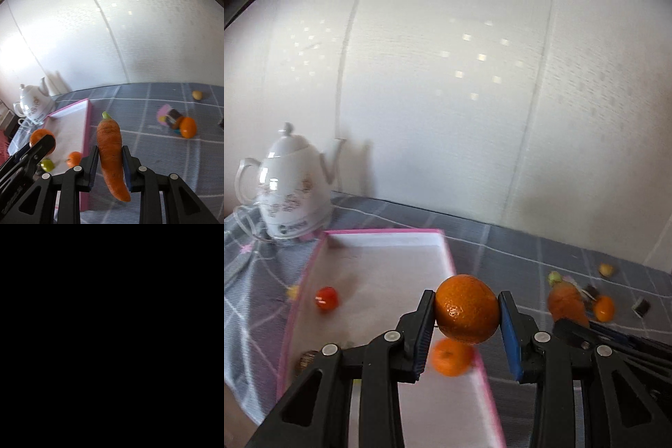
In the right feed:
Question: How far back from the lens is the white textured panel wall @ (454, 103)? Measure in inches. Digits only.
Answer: 13.0

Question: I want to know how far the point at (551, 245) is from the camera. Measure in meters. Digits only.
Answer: 0.383

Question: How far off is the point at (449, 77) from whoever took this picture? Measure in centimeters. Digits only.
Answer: 30.7

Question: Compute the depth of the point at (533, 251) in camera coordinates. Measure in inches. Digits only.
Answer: 14.1

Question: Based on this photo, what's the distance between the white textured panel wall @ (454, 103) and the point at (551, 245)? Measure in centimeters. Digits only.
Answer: 32.5

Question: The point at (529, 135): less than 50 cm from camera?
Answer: yes

